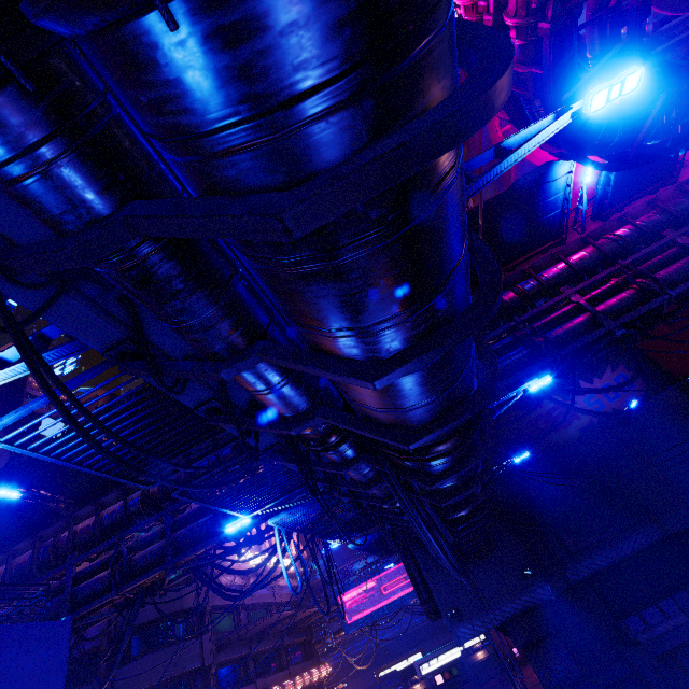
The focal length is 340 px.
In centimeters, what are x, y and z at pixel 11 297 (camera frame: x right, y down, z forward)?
(-298, -42, 308)

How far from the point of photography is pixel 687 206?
1547 centimetres

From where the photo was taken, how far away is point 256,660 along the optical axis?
25781 mm

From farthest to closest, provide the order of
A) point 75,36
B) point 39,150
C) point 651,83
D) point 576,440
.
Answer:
1. point 576,440
2. point 651,83
3. point 39,150
4. point 75,36

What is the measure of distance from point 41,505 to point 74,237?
20905mm

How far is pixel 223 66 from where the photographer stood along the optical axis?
123 cm

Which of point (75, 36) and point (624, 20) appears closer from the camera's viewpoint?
point (75, 36)

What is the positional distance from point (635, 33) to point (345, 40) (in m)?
11.4

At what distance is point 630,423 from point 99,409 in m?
26.9

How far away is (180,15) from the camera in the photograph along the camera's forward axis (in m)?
1.13

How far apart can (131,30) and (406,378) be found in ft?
8.82

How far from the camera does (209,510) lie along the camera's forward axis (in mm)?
15852

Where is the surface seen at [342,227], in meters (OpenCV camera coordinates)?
(-0.01, -0.61, 1.80)

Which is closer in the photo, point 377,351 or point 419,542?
point 377,351

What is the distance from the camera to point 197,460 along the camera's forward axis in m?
6.49

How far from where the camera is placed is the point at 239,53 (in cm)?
119

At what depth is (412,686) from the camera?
4928cm

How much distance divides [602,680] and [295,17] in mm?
27000

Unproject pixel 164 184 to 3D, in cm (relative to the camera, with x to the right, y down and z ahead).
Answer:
(-122, -108, 234)

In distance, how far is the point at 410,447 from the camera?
3.82 metres

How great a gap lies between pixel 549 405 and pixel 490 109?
94.1ft

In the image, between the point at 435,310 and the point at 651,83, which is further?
the point at 651,83

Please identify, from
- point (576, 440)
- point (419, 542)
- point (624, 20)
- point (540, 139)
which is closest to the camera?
point (540, 139)
